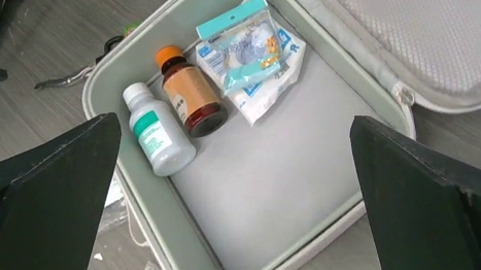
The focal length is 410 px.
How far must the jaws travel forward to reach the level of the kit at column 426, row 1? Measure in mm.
roughly 176 millimetres

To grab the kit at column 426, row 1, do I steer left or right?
right

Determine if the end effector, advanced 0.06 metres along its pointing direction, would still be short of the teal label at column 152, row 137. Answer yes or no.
yes

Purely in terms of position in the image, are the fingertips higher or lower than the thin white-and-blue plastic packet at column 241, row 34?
lower

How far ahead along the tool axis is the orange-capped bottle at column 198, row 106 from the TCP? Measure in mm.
roughly 146 millimetres

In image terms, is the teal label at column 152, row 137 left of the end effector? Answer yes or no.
yes

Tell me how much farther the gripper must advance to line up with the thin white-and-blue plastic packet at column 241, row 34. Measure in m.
roughly 0.209 metres

